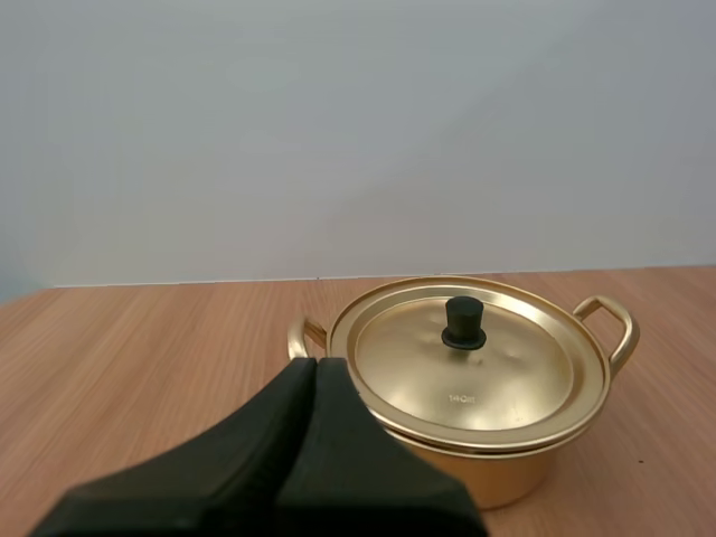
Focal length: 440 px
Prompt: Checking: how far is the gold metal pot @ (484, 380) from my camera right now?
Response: Approx. 24 cm.

